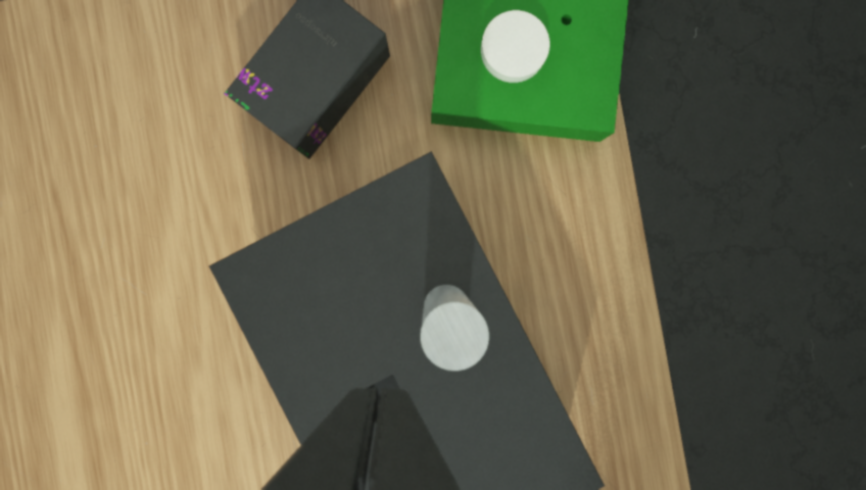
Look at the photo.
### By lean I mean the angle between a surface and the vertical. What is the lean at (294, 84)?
Roughly 90°.

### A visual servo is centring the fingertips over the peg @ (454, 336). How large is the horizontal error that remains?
Roughly 0.7 inches.

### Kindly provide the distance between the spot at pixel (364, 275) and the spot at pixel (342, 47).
Roughly 4.4 inches.

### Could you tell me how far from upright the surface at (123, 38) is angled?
Roughly 90°.

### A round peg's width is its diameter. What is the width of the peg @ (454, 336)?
Roughly 0.7 inches.

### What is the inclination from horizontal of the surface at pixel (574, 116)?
Roughly 0°.

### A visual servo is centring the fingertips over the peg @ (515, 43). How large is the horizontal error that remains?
Roughly 5.4 inches.

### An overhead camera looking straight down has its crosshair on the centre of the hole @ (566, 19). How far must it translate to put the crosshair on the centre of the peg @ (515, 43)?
Roughly 1.2 inches.

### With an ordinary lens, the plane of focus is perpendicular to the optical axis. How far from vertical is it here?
Roughly 89°.

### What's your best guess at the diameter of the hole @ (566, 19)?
Roughly 0.2 inches.

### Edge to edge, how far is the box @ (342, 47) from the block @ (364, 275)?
Roughly 1.4 inches.

